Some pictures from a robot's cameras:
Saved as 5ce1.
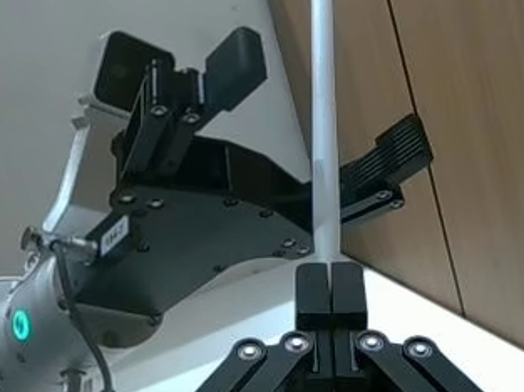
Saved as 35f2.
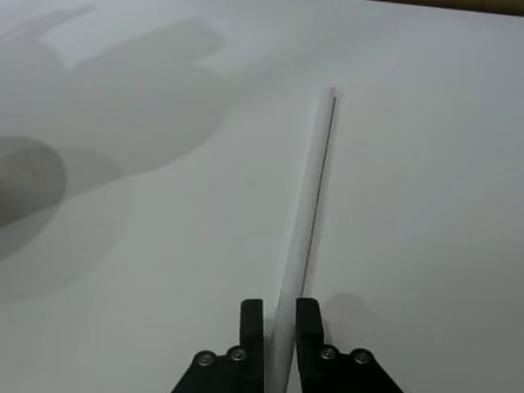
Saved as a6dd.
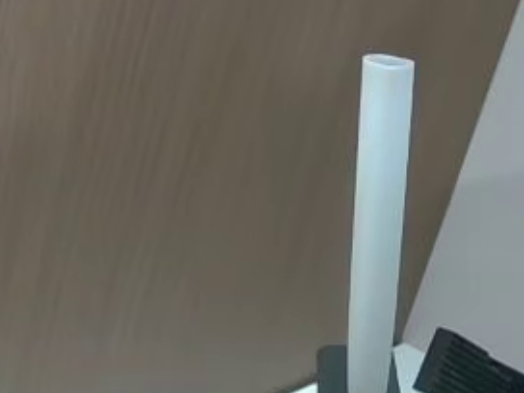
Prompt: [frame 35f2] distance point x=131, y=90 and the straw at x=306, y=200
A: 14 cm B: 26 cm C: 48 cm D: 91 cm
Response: A: 14 cm

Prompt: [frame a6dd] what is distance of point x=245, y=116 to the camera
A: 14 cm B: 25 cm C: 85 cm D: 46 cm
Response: D: 46 cm

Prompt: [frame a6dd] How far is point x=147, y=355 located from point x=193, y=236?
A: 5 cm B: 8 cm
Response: B: 8 cm

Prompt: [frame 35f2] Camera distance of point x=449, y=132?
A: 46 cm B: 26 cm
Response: B: 26 cm

